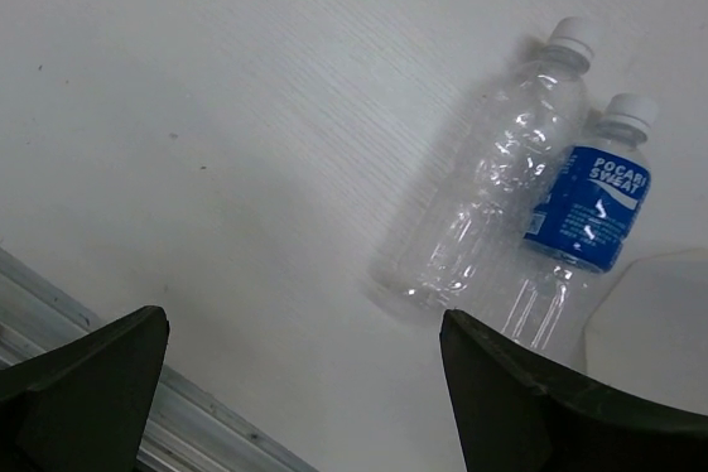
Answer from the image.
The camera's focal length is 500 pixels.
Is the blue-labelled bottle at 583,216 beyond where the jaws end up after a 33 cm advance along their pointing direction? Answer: No
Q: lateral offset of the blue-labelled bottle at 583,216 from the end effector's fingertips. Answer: Right 17.1 cm
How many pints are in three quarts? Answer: There are six pints in three quarts.
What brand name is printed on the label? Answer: The label reads POCARI SWEAT.
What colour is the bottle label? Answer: Blue with white lettering
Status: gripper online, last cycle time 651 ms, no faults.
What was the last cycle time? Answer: The last cycle time was 651 ms.
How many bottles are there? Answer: There are two bottles.
